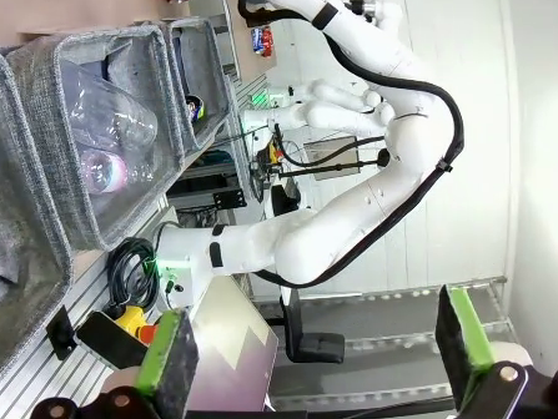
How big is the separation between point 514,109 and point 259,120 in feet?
7.537

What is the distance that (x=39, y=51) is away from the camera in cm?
35.7

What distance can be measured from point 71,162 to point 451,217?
3610 millimetres

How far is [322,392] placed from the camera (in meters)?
3.192

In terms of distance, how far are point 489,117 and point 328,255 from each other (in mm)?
2935

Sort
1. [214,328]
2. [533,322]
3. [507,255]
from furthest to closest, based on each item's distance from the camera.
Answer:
[507,255] → [533,322] → [214,328]

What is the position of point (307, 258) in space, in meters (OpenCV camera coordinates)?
(0.059, 0.100, 0.918)

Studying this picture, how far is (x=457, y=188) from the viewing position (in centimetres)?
350.9

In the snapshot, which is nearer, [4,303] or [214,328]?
[4,303]

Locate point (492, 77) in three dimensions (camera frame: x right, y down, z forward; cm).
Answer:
(167.7, -99.2, 314.9)

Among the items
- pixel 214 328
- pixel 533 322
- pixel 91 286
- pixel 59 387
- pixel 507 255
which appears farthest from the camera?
pixel 507 255

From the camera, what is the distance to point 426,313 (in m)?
3.710

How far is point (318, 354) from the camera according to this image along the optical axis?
2.905m

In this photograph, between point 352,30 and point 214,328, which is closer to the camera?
point 352,30

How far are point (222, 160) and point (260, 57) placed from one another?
64.8 centimetres

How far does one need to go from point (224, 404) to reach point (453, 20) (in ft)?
10.218

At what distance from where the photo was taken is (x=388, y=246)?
12.330ft

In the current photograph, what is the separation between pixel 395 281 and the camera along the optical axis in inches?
152.18

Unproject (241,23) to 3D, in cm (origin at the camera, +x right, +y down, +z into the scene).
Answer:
(-16.9, -90.3, 206.0)

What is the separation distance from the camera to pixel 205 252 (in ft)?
3.200

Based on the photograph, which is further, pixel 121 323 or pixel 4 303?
pixel 121 323

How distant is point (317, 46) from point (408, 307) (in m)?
2.307

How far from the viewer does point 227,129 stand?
2.008 meters
